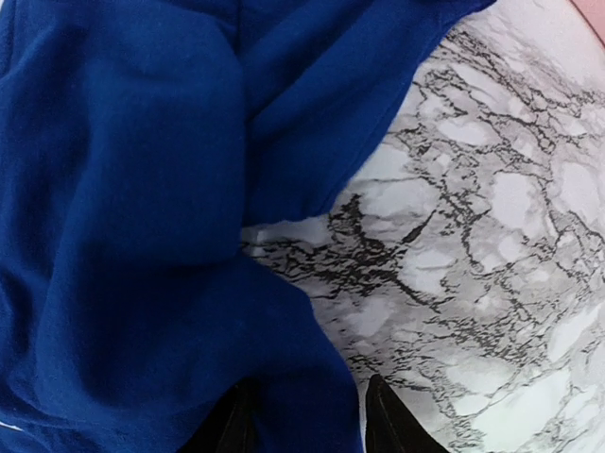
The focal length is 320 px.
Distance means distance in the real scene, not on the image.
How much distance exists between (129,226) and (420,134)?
0.094 m

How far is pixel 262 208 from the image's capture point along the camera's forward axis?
9.2 cm

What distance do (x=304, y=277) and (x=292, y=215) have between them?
20 mm

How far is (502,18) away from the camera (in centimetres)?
10.3

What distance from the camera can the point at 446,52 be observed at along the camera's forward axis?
0.330ft

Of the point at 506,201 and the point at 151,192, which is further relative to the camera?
the point at 506,201

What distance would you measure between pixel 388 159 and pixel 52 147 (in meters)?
0.111

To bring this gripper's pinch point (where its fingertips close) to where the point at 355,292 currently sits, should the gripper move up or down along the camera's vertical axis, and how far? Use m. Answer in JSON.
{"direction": "up", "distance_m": 0.032}

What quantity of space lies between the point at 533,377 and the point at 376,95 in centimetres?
13.2

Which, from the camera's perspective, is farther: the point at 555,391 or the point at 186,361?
the point at 555,391

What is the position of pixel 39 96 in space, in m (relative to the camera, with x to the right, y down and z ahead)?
(-0.090, -0.044, 0.078)

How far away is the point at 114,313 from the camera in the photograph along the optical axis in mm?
79

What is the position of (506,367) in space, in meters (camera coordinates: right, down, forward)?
(0.081, 0.057, 0.103)

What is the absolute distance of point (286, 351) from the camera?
0.287 feet

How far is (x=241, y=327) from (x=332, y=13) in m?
0.101

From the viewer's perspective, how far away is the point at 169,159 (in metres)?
0.081

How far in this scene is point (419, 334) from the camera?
0.100 m

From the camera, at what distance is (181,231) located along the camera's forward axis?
0.274 feet

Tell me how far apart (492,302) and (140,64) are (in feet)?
0.471

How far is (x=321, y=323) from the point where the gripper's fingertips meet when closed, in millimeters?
23

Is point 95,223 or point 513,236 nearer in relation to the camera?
point 95,223

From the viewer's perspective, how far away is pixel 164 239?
0.270 feet

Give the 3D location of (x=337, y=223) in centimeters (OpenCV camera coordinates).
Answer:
(1.0, -0.1, 9.8)

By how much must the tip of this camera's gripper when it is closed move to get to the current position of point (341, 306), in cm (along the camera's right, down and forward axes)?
(1.1, -2.7, 0.5)

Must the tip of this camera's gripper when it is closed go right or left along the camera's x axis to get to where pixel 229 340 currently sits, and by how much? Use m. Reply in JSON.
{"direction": "left", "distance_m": 0.022}
